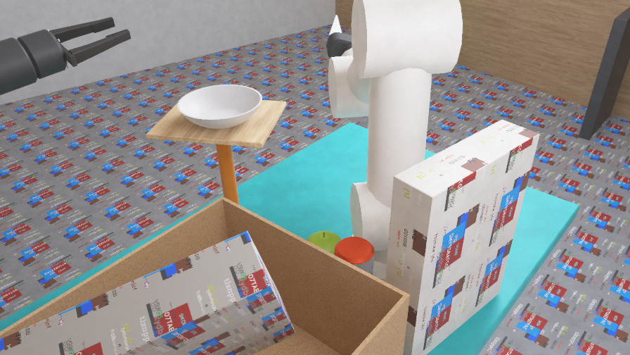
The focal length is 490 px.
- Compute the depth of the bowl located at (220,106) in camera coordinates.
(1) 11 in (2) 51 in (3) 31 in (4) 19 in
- 3
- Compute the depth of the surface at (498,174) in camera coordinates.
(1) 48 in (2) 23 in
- 2
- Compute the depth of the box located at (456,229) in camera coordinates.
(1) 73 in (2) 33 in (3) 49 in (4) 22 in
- 4
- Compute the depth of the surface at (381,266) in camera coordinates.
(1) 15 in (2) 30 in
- 2
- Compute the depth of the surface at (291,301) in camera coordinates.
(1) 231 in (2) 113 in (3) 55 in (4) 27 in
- 4
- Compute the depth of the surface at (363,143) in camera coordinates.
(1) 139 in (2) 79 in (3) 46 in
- 3
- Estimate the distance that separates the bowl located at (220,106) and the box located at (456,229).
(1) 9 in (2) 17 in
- 2
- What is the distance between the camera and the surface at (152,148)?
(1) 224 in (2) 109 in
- 2
